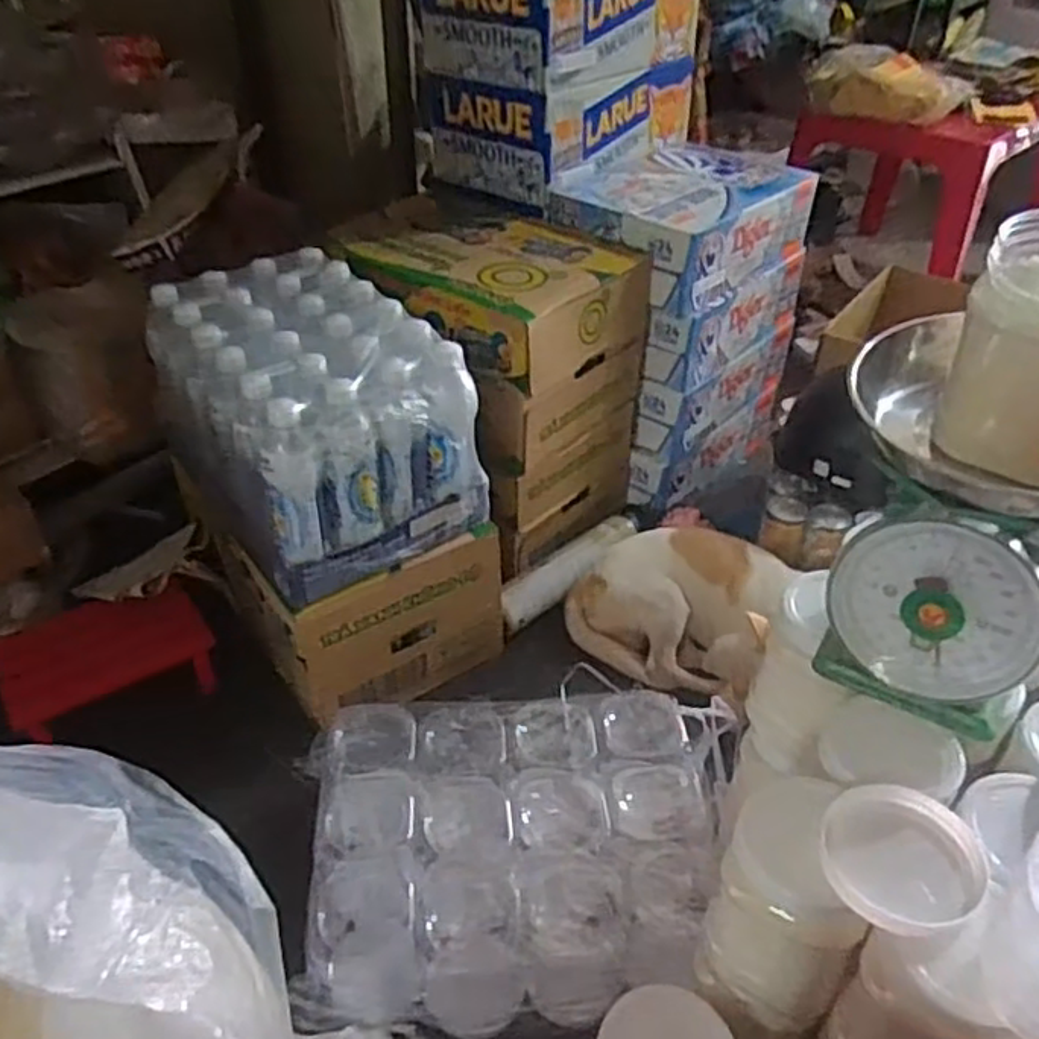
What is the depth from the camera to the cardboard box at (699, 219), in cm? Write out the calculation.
Edges: (546, 208), (804, 247)
Real size parallel to the image plane ≈ 39.5 cm
Size in the image = √((804 − 546)² + (247 − 208)²) = 261 px
Focal length ≈ 890 px
Depth = focal length × real size ÷ size in the image = 890 × 39.5 ÷ 261 = 134.7 cm
